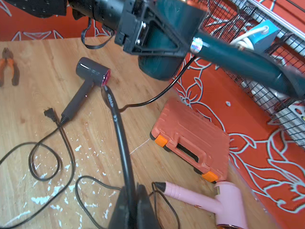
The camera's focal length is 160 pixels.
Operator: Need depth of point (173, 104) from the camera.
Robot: ~0.595 metres
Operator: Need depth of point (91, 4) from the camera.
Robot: ~0.208 metres
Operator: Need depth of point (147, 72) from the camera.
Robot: ~0.245 metres
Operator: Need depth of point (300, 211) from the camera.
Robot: ~0.544 metres
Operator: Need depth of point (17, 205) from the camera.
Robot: ~0.327 metres
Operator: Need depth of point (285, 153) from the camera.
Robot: ~0.548 metres
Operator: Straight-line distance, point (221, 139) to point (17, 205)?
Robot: ~0.591 metres
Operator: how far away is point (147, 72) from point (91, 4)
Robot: ~0.120 metres
